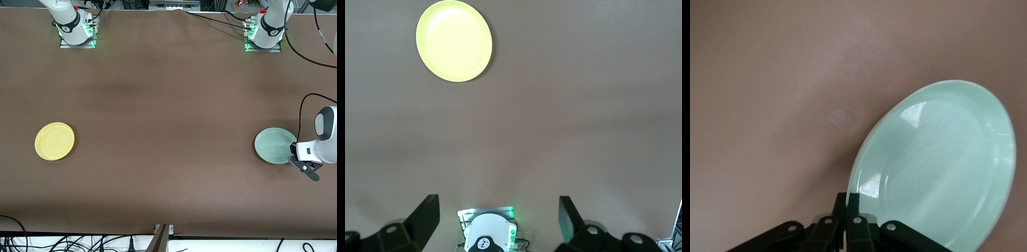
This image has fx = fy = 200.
### how far away is pixel column 784, row 191 from the green plate seen at column 938, row 168
Approximately 16.9 centimetres

### how far away is pixel column 765, row 188 from pixel column 1005, row 106
Approximately 28.3 centimetres

### how far away is pixel column 983, row 172 from pixel column 741, row 30
Approximately 28.3 centimetres

### how far away is pixel column 803, row 8 from pixel column 759, row 147
Approximately 15.0 centimetres

### Depth reading at the green plate seen at column 938, row 168?
Approximately 20.0 centimetres

### Work out how far pixel column 1005, row 106 is from the camera's viewpoint.
Approximately 22.1 centimetres

